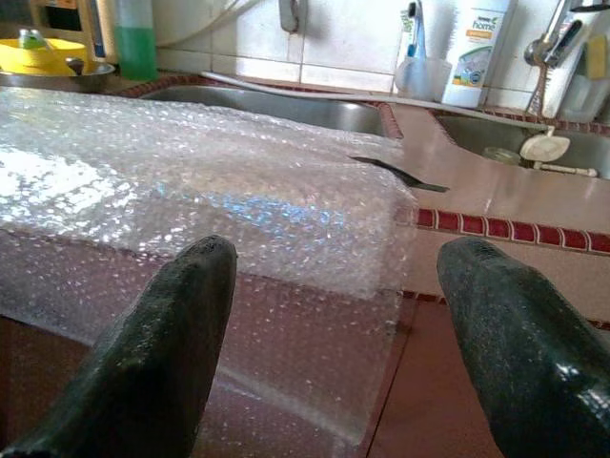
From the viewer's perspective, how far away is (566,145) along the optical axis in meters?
0.71

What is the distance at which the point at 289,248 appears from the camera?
0.958 feet

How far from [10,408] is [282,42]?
0.80 metres

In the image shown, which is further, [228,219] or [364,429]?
[364,429]

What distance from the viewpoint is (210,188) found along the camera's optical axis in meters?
0.29

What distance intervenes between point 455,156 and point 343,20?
447 mm

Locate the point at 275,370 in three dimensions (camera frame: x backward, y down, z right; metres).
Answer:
(-0.371, 0.142, -0.029)

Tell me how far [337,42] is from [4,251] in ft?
2.18

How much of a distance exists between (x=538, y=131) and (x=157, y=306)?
0.81 m

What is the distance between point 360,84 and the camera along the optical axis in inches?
31.53

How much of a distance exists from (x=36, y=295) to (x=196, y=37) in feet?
2.00

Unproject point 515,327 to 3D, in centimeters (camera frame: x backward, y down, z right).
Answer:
(-6.7, 1.8, 3.6)

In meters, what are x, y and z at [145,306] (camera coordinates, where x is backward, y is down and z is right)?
(-0.066, 0.014, -0.028)

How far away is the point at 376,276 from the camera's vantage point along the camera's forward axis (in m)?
0.29

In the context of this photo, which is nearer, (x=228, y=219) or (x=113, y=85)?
(x=228, y=219)

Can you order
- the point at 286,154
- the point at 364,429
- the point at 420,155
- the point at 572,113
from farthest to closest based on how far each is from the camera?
the point at 572,113, the point at 420,155, the point at 364,429, the point at 286,154

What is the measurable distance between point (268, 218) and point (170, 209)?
0.253ft

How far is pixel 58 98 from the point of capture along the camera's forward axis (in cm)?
43.3

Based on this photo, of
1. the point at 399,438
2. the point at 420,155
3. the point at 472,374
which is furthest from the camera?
the point at 399,438

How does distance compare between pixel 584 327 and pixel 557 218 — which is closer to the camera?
pixel 584 327

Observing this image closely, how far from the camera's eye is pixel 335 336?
1.069ft

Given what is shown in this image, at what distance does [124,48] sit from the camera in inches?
25.11

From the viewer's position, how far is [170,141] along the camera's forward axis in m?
0.34
